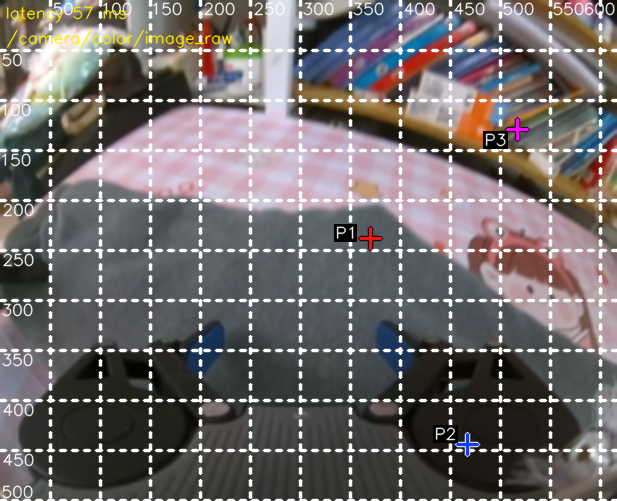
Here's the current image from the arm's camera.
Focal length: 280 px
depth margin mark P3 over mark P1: 153 mm
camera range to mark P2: 40 mm
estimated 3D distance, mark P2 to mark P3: 538 mm
